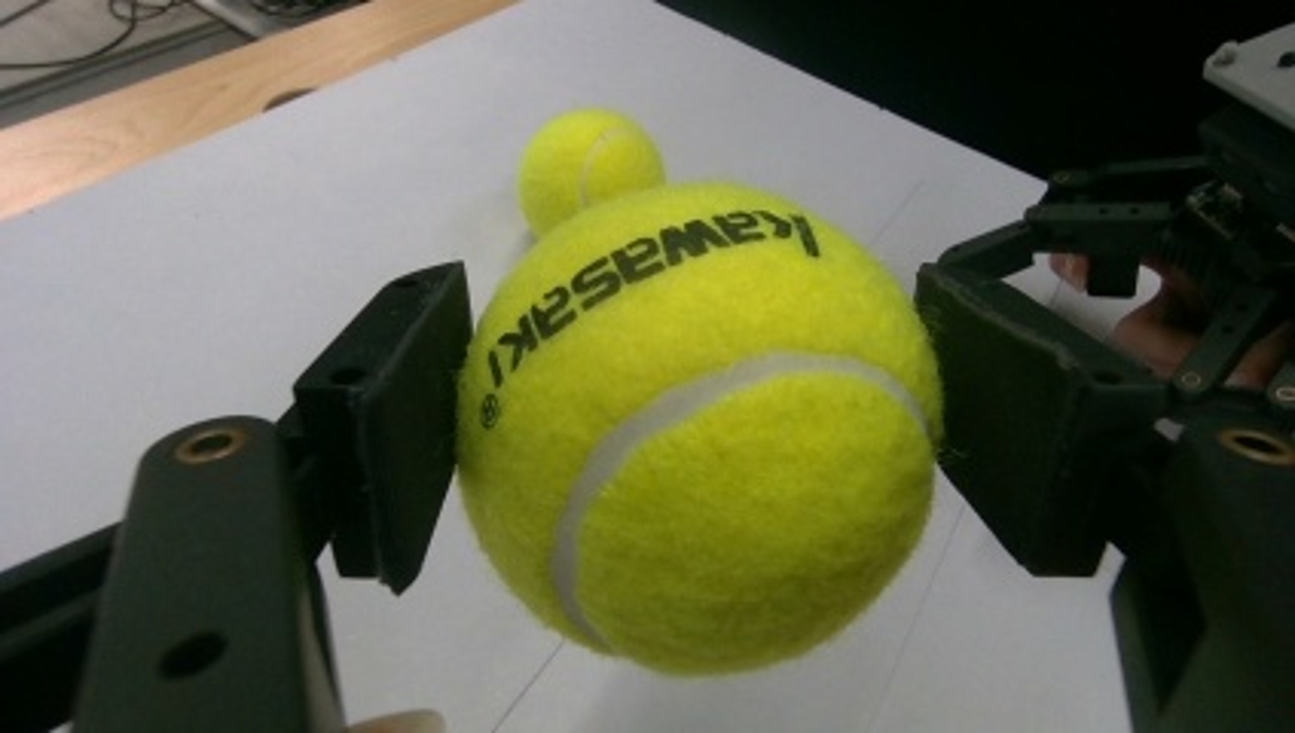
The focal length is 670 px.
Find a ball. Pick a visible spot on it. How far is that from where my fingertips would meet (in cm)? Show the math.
Where the fingertips would meet: pixel (676, 337), depth ≈ 10.8 cm
Ball: pixel (694, 429), depth ≈ 5.9 cm
Forward = object depth − fingertip depth = 5.9 − 10.8 = -4.9 cm
Right of the fingertips ≈ 0.0 cm
Down from the fingertips ≈ 1.0 cm
Total distance = √(forward² + right² + down²) = √((-4.9)² + 0.0² + 1.0²) = 5.0 cm
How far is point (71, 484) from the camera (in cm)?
21.8
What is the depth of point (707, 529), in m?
0.06
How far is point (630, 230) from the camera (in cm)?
6.8
